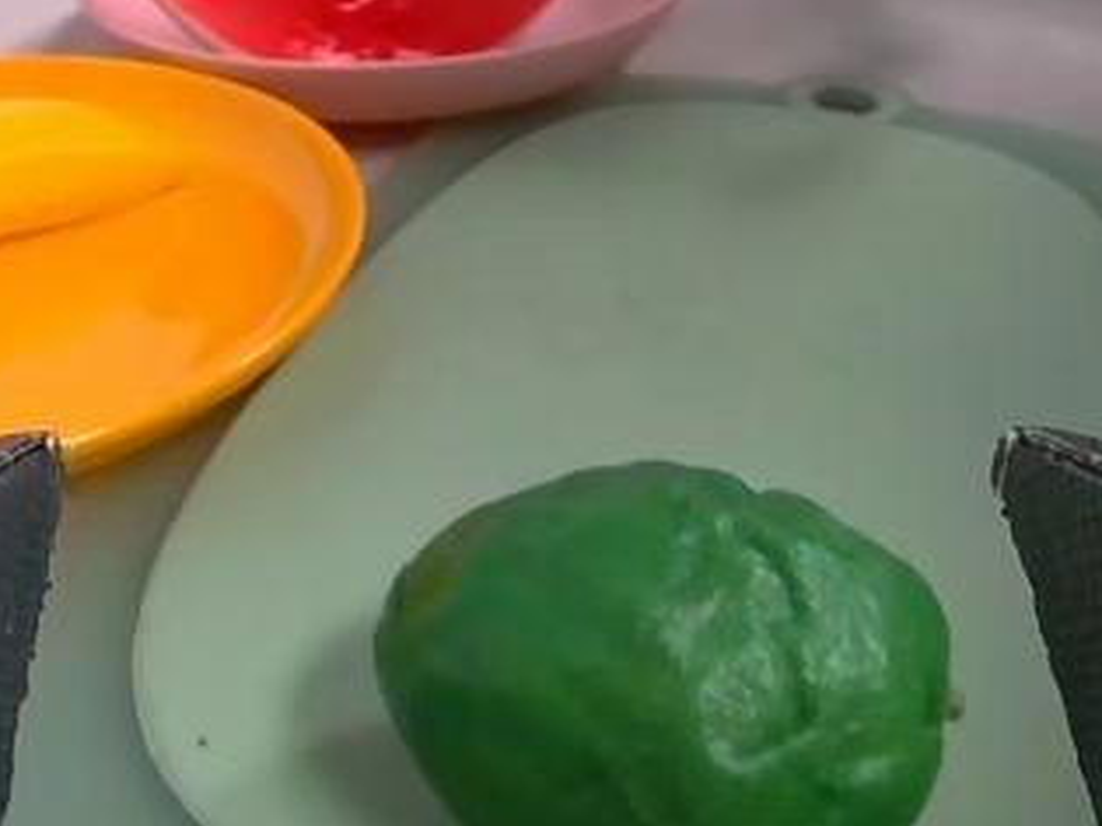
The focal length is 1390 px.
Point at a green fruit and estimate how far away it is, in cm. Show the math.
Location: (662, 680)
Edge pixels: (383, 689), (949, 689)
Size in the image = 949 - 383 = 566 px
Actual size ≈ 6.7 cm
Depth = focal length * actual size / size in the image = 1390 * 6.7 / 566 = 16.5 cm
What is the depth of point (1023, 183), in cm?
34.8
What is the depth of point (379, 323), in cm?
29.5
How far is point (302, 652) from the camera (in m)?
0.21
